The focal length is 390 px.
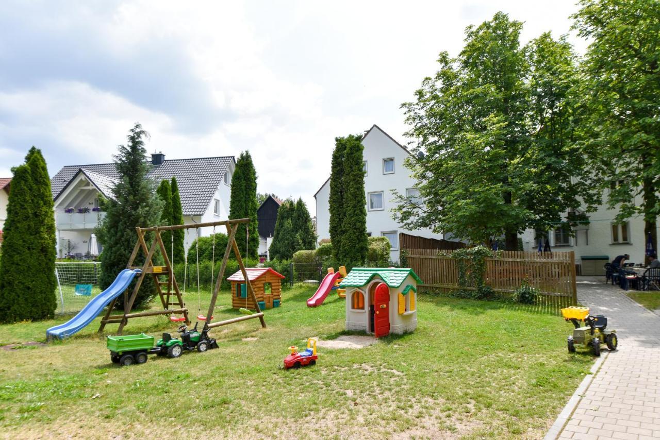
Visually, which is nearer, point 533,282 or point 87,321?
point 87,321

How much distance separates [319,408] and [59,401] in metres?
3.62

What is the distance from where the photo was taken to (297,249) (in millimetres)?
28719

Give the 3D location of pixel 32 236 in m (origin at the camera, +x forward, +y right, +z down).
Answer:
(12.93, -9.88, 0.56)

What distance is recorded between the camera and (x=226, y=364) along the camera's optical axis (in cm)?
726

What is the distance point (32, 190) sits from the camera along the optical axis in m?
13.2

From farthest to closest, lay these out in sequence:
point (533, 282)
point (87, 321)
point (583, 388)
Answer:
point (533, 282) → point (87, 321) → point (583, 388)

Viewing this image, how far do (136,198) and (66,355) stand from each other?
8208 millimetres

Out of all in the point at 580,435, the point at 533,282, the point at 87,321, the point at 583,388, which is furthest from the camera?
the point at 533,282

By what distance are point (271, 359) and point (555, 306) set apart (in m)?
10.1

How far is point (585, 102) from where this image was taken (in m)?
16.3

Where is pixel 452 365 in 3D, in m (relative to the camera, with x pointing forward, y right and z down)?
(6.96, 2.20, 2.59)

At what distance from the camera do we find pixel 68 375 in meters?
6.66

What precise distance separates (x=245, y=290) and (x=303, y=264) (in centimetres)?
688

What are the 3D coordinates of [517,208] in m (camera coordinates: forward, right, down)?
(16.23, 7.83, -0.48)

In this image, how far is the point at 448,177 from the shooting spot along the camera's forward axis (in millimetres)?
20375

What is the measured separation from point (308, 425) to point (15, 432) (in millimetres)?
3354

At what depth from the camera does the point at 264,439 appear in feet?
14.3

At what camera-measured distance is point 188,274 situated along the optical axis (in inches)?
858

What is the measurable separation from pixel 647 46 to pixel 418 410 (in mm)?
18096

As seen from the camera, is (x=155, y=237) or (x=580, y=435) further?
(x=155, y=237)

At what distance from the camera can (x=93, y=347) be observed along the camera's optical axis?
9.10 meters

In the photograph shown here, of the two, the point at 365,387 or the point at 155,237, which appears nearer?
the point at 365,387
